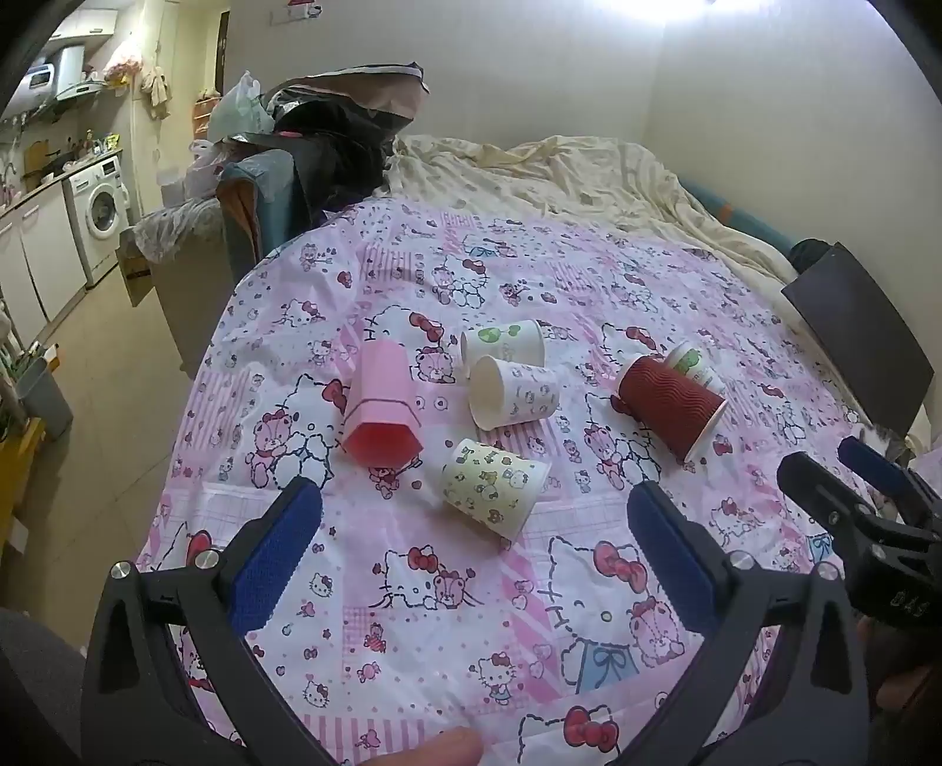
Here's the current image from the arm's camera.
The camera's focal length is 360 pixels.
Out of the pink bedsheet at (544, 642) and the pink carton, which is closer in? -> the pink bedsheet
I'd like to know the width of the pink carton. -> 2.3 inches
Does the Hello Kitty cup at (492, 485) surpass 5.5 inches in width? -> no
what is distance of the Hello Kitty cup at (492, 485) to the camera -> 9.8 inches
